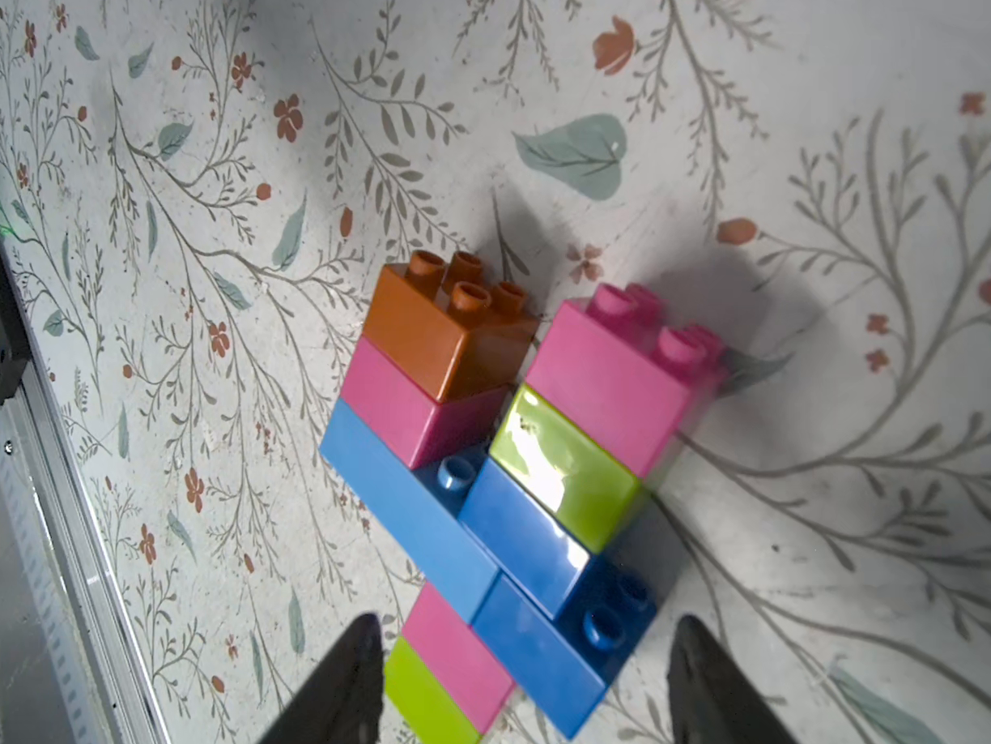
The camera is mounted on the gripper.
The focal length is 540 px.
- In a horizontally flipped copy of this photo, which side would the pink end brick at (631, 376) be on compared with the blue brick at (415, 508), right or left?
1. left
2. right
- 1.
- Approaching the pink end brick at (631, 376) to sweep it over to the blue brick at (415, 508): come at it from the left or right, in camera terms?
1. left
2. right
- 2.
- With y measured upward from the image's bottom edge, which of the blue brick at (415, 508) or the pink end brick at (631, 376) comes first when sorting by y descending?
1. the blue brick
2. the pink end brick
- 2.
